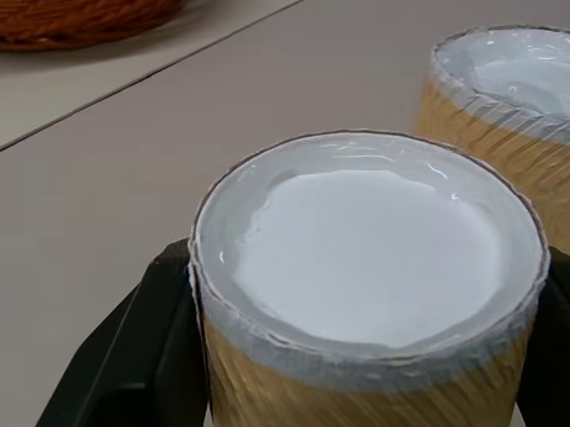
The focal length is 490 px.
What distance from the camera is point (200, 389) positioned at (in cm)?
7.6

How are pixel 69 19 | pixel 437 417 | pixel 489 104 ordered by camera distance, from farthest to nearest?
pixel 69 19 → pixel 489 104 → pixel 437 417

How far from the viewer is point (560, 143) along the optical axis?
10.5 centimetres

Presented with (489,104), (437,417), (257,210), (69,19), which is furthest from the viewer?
(69,19)

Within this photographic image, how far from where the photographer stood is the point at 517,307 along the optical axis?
0.065 meters

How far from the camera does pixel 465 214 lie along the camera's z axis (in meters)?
0.081

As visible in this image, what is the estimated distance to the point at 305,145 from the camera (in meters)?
0.093

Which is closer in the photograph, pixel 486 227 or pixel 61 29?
pixel 486 227

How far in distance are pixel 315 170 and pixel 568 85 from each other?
72mm

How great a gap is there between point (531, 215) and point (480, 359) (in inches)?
1.11

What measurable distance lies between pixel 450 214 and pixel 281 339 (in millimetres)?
38

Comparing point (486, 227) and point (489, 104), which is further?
point (489, 104)

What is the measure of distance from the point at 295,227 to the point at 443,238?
0.078 feet

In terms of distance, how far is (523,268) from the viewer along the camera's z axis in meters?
0.070

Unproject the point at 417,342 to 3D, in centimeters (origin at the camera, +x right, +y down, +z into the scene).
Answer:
(1.7, 1.6, 6.1)

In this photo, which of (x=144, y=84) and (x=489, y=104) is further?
(x=144, y=84)

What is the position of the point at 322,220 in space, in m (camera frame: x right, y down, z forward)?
(0.006, 0.001, 0.081)

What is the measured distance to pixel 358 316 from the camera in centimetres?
6.5

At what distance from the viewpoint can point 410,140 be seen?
9.2 centimetres

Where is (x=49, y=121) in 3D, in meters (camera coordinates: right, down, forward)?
(-0.134, -0.053, 0.285)

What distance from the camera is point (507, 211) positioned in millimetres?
79
